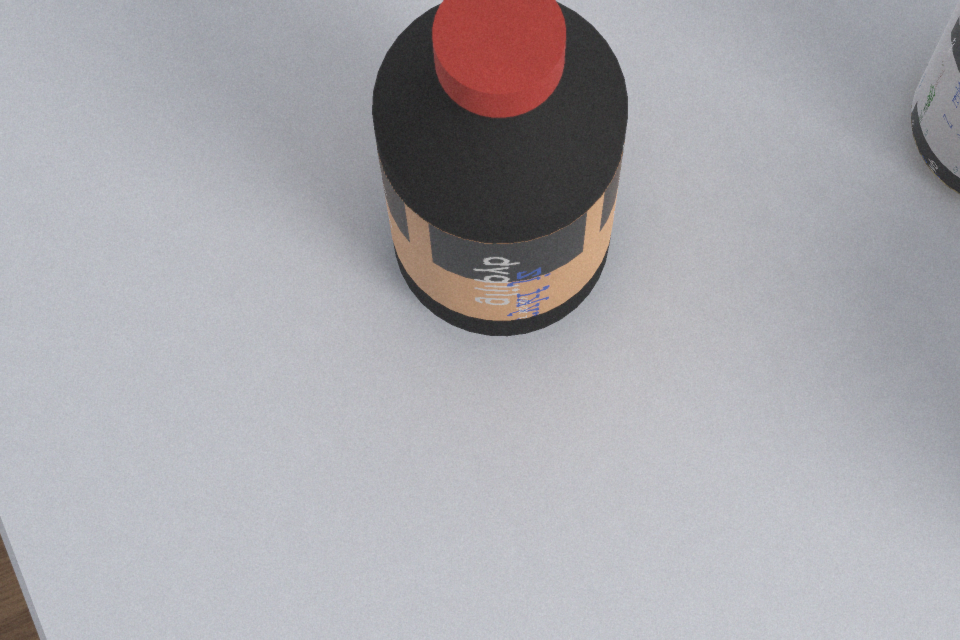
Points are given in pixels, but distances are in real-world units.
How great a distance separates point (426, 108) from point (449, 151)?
0.011 m

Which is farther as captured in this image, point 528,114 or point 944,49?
point 944,49

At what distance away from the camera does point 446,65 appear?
42.8cm

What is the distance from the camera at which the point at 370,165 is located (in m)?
0.561

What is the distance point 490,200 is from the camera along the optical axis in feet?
1.492

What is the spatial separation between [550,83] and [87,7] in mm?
201

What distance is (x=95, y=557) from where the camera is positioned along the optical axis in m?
0.528

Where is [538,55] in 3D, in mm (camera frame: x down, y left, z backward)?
(-59, -13, -429)

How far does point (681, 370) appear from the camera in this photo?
54.1cm

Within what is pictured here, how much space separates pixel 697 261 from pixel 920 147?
7.2 cm

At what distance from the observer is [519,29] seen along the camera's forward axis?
0.431 m

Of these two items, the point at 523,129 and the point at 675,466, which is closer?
the point at 523,129

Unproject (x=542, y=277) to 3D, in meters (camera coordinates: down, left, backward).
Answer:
(-0.011, -0.016, -0.502)

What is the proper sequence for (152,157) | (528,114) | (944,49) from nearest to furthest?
(528,114)
(944,49)
(152,157)

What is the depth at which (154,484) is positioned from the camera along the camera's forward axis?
53.4cm

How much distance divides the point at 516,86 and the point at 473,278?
8.4 cm

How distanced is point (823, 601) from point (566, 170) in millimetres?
149

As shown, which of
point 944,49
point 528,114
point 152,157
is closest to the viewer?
point 528,114

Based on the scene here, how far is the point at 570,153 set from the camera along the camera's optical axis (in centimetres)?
45.3

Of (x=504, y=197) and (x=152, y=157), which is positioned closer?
(x=504, y=197)

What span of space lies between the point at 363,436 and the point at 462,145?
119 millimetres

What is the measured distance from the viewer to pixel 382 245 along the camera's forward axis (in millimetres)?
554

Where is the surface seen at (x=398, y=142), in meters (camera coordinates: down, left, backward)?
(-0.042, 0.019, -0.460)
